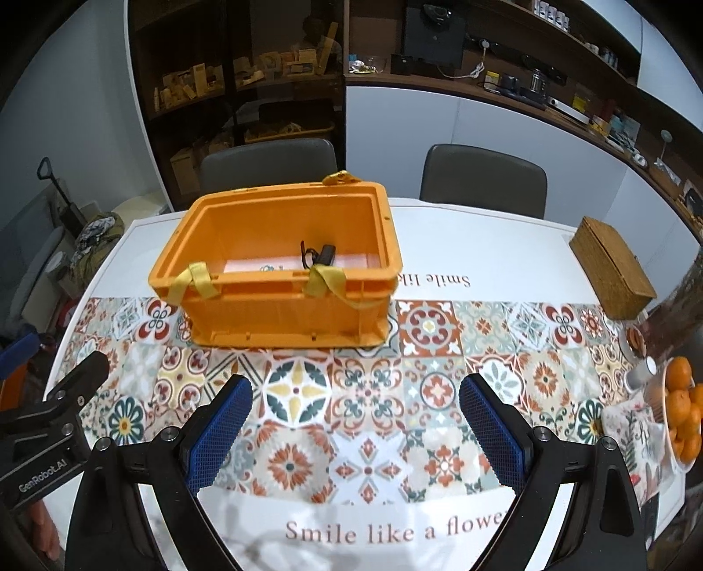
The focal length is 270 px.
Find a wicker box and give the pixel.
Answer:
[613,268]

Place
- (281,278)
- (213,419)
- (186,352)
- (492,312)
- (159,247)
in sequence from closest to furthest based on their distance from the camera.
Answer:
(213,419)
(281,278)
(186,352)
(492,312)
(159,247)

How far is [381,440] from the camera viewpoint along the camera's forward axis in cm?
29.4

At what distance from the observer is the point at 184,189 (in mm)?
1051

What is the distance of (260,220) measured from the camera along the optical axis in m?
0.395

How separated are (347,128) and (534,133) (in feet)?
2.488

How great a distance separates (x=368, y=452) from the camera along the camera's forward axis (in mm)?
285

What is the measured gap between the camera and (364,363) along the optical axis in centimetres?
35.7

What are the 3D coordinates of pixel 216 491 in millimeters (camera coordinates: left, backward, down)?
(171, -240, 232)

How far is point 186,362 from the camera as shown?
345 millimetres

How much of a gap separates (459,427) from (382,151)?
2.972ft

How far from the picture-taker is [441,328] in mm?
392

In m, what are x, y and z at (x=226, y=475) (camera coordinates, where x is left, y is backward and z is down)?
(0.158, -0.255, 0.212)

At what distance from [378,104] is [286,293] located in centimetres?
80.1

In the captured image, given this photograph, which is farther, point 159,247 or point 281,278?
point 159,247

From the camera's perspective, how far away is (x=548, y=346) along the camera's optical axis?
36.7cm

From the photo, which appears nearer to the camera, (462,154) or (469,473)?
(469,473)

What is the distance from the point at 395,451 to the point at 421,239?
390 millimetres
